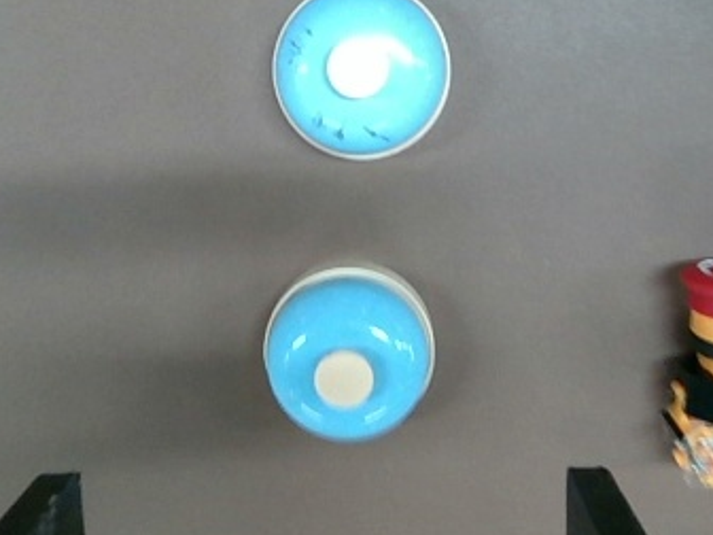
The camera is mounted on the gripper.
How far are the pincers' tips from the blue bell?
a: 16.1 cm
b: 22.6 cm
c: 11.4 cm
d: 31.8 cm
c
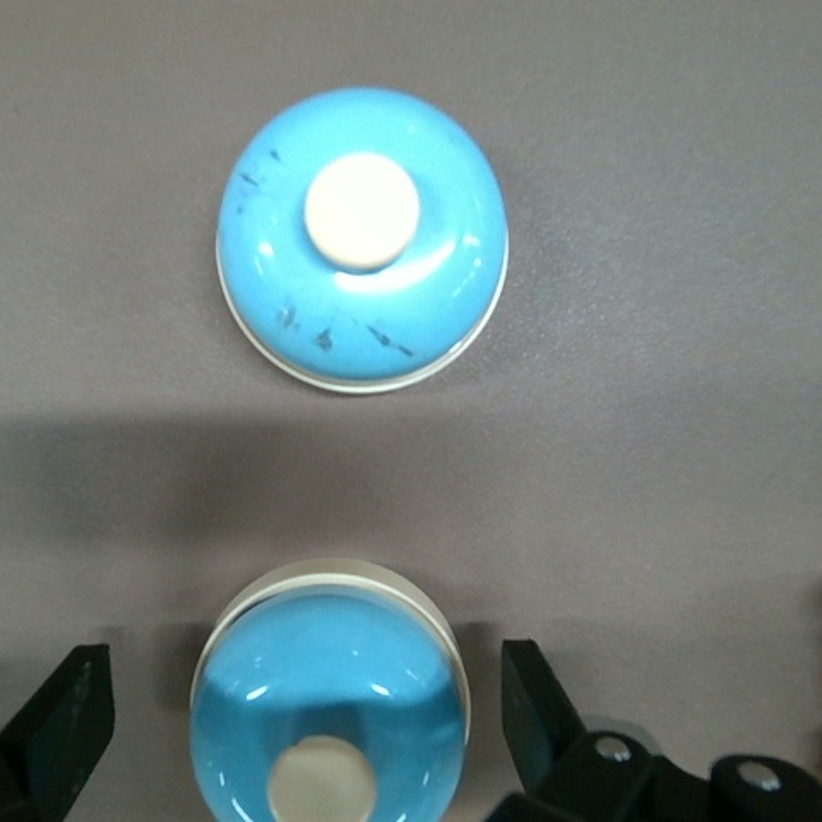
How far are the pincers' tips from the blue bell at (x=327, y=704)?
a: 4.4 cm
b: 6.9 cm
a
